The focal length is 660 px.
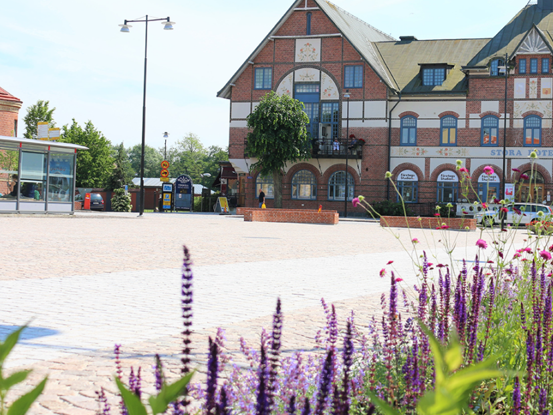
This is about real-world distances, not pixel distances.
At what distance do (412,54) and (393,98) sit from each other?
19.3 ft

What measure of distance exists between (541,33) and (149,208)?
38.8 metres

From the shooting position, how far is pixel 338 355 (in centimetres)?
464

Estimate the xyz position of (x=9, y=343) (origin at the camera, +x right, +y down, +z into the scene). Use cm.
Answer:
(-38, 20, 96)

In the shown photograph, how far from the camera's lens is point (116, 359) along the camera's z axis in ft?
7.58

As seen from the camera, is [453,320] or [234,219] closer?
[453,320]

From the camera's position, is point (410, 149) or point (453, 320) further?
point (410, 149)

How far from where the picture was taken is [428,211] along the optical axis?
41.4 m

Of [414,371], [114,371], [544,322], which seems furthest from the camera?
[114,371]

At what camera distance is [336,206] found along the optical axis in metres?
43.4

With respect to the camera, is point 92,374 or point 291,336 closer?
point 92,374

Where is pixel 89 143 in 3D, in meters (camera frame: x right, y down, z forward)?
(-20.87, -7.13, 73.94)

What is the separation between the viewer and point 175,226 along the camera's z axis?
2541 cm

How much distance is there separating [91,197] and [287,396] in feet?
160

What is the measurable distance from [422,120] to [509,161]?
19.9 ft

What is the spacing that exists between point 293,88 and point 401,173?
9.23m

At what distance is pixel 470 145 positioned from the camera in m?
41.1

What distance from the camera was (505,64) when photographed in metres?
37.0

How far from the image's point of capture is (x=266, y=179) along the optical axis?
45.1m

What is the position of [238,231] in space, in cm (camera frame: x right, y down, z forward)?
(-132, 82, 2285)

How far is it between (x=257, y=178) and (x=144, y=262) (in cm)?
3402

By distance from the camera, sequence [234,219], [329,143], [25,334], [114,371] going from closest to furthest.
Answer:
[114,371]
[25,334]
[234,219]
[329,143]

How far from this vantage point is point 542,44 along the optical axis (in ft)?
128
